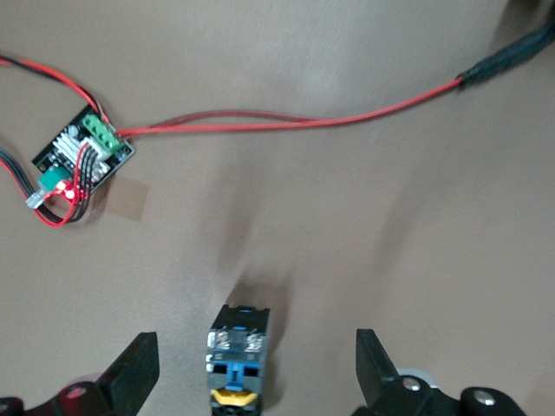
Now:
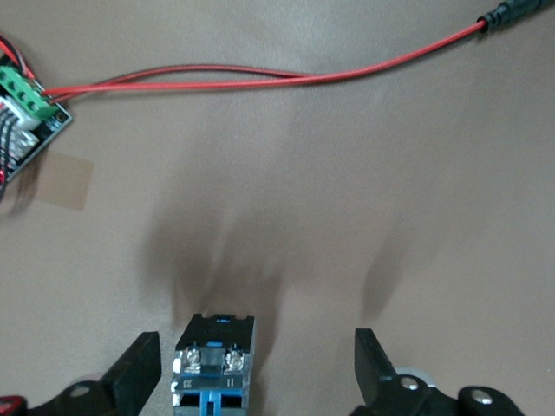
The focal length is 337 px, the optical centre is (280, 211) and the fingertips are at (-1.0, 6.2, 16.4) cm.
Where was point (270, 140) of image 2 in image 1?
[286, 170]
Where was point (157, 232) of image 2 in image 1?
[196, 240]
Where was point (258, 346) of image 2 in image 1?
[273, 331]
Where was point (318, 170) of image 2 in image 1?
[324, 193]
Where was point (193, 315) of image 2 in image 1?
[223, 306]
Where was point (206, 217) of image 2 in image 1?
[234, 229]
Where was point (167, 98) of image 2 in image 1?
[207, 136]
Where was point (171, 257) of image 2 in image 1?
[206, 260]
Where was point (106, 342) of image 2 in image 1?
[154, 323]
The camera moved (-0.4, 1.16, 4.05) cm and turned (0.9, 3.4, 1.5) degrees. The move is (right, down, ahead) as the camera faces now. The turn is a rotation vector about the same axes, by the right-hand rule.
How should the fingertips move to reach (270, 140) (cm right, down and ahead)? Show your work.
Same point in image 1: (286, 170)
Lens distortion: small
Without the rotation = (286, 170) rotated by (-0.9, -3.4, -1.5) degrees = (265, 175)
Shift in y = 175 − 140 = 35 px
Pixels from centre = 175 − 211 = -36 px
Depth = (focal length × move down − pixels from centre × move ahead) ÷ shift = (337 × 1.16 − (-36) × 4.05) ÷ 35 = (390.92 − (-145.8)) ÷ 35 = 536.72 ÷ 35 = 15.3 cm
Right of the camera = (x − centre x) × depth ÷ focal length = (270 − 280) × 15.3 ÷ 337 = -0.5 cm
Down from the camera = (y − centre y) × depth ÷ focal length = (140 − 211) × 15.3 ÷ 337 = -3.2 cm
Offset = (right, down, depth) − fingertips = (-0.5, -3.2, 15.3) − (-1.0, 6.2, 16.4) = (0.5, -9.4, -1.1) cm
Would the fingertips close on that exact spot? no
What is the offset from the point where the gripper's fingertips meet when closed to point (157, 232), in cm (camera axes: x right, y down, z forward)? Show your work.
Same point in image 1: (196, 240)
Lens distortion: small
Without the rotation = (196, 240) rotated by (-0.9, -3.4, -1.5) degrees = (175, 248)
Shift in x = 175 − 157 = 18 px
Pixels from centre = 175 − 280 = -105 px
Depth = (focal length × move right − pixels from centre × move ahead) ÷ shift = (337 × (-0.4) − (-105) × 4.05) ÷ 18 = (-134.8 − (-425.25)) ÷ 18 = 290.45 ÷ 18 = 16.1 cm
Right of the camera = (x − centre x) × depth ÷ focal length = (157 − 280) × 16.1 ÷ 337 = -5.9 cm
Down from the camera = (y − centre y) × depth ÷ focal length = (232 − 211) × 16.1 ÷ 337 = 1.0 cm
Offset = (right, down, depth) − fingertips = (-5.9, 1.0, 16.1) − (-1.0, 6.2, 16.4) = (-4.9, -5.2, -0.3) cm
Would the fingertips close on that exact spot? no
